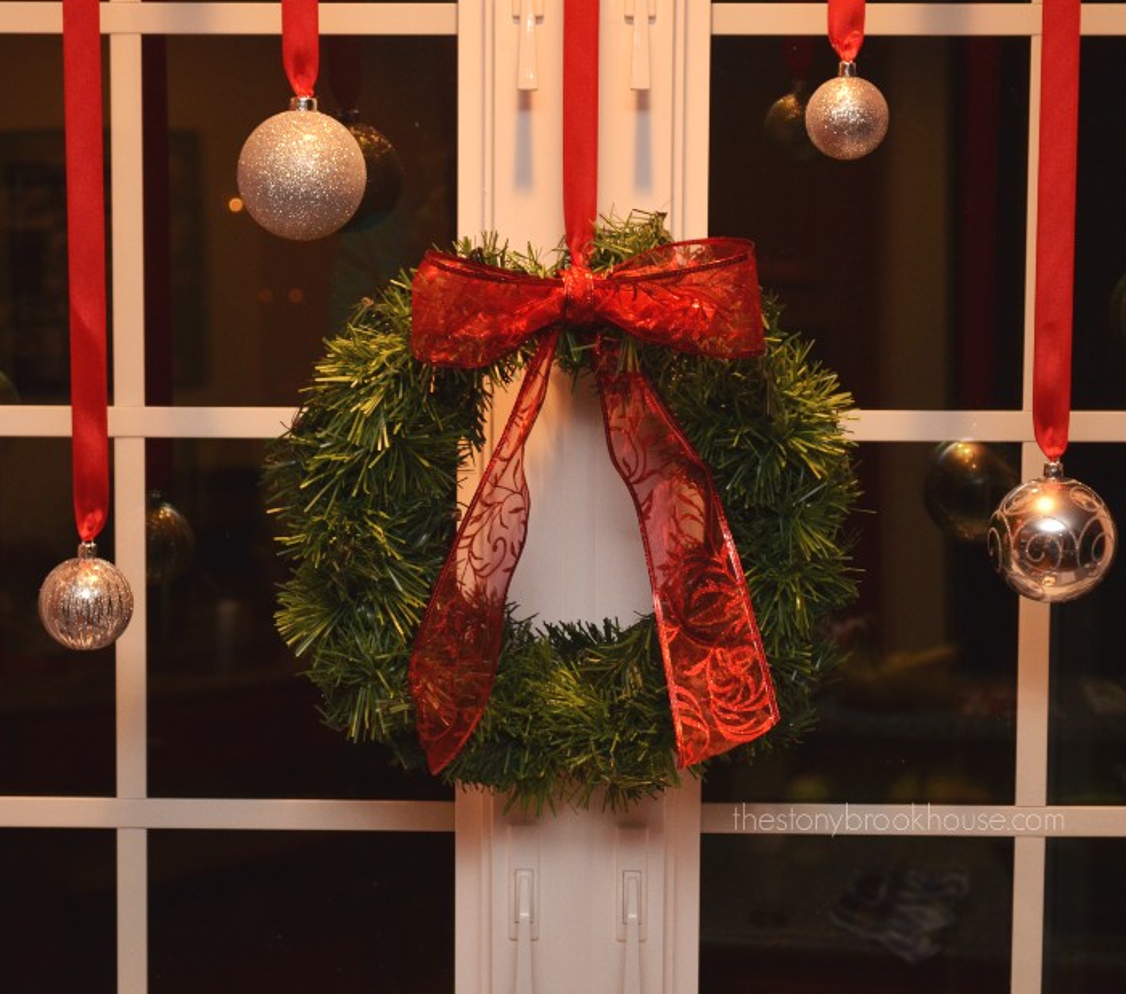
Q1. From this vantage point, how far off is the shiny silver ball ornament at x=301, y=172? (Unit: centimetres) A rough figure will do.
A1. approximately 120 cm

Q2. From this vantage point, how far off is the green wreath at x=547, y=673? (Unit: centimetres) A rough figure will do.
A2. approximately 130 cm

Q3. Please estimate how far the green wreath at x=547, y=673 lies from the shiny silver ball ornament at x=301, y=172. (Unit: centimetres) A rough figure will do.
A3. approximately 36 cm

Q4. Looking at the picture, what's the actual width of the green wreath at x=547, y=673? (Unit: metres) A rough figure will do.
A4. approximately 0.36 m

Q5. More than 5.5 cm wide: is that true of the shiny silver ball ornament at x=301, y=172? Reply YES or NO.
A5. YES

